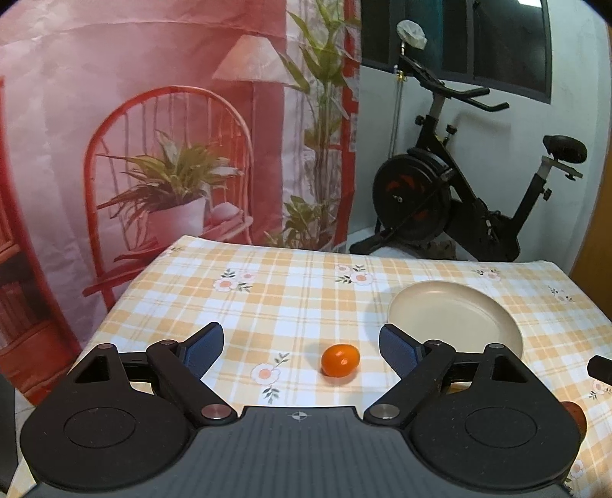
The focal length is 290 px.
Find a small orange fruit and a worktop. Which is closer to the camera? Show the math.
Small orange fruit: at (340, 360), depth ≈ 27.4 cm
Worktop: at (290, 295), depth ≈ 40.8 cm
Depths: 27.4 < 40.8
Answer: small orange fruit
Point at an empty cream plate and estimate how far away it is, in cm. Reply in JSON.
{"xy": [454, 315], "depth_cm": 35.7}
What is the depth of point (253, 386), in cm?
27.2
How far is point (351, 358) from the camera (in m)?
0.276
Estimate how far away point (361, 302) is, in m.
0.398
